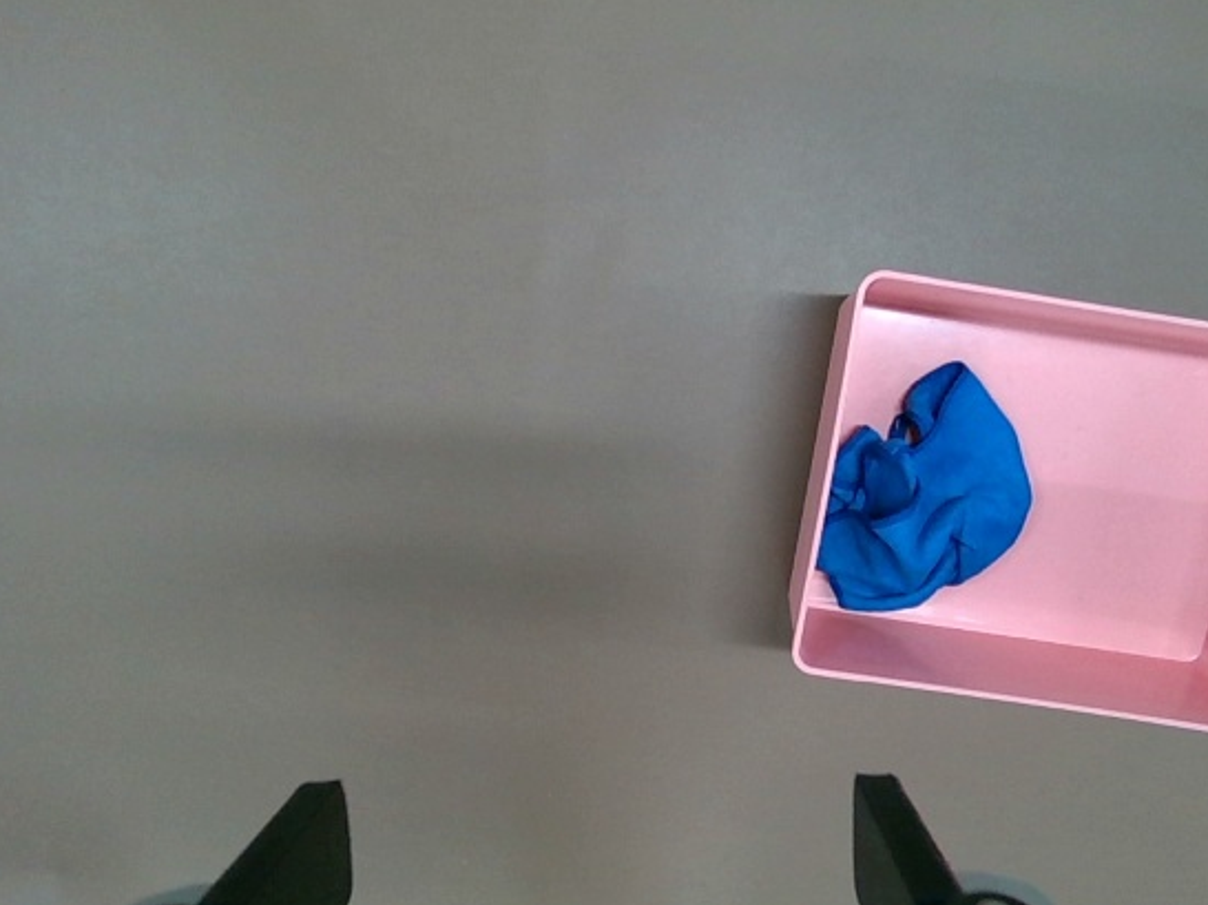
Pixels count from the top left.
> Sliding the camera sideways to centre the bin at [1184, 523], which way should it move, left or right?
right
> Which half of the photo could be discarded by mistake without losing the wad, right or left?
left
> To set a cup down as far from the wad as possible, which side of the image should it go on, right or left?
left
